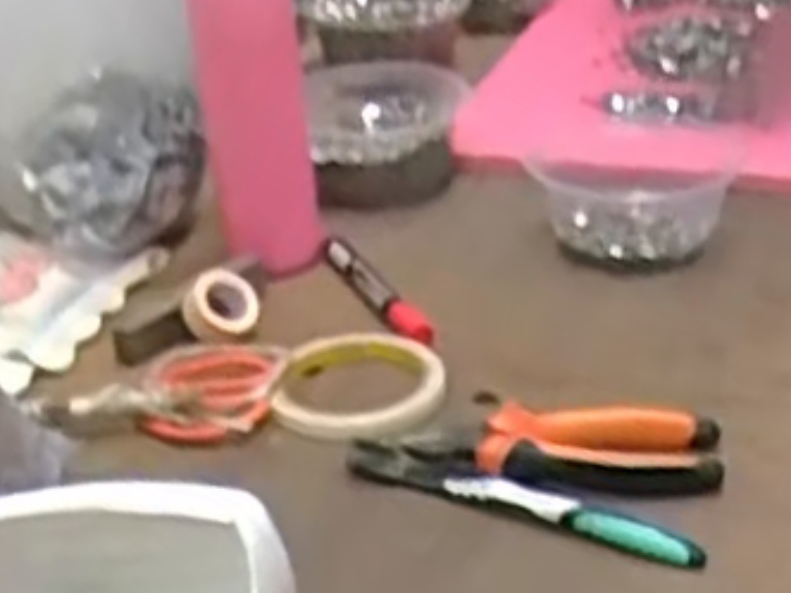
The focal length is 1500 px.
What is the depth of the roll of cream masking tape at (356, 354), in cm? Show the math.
Opposite edges: (271, 392), (446, 392)
Actual span across the line of sight ≈ 9.5 cm
Span in pixels = 446 - 271 = 175 px
Depth = focal length · actual span / span in pixels = 1500 · 9.5 / 175 = 81.4 cm
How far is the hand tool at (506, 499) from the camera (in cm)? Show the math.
Opposite edges: (347, 453), (705, 555)
Actual span across the line of sight ≈ 17.5 cm
Span in pixels = √((705 - 347)² + (555 - 453)²) = 372 px
Depth = focal length · actual span / span in pixels = 1500 · 17.5 / 372 = 70.6 cm
